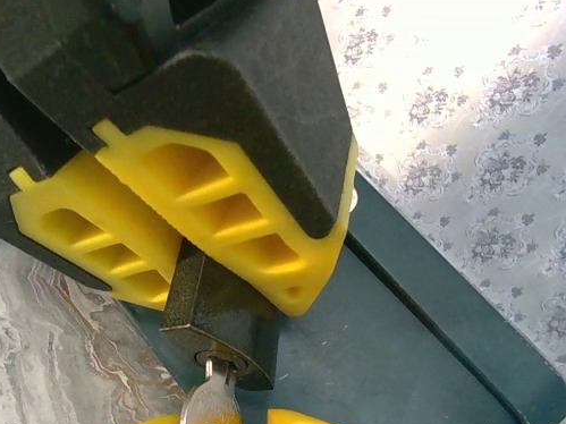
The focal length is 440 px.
Want the blue tin near (404, 370) closer to the image centre? Push it from which side, right or left?
right
Which vertical edge of the picture, right or left, is nearest to the blue tin near (404, 370)?
right
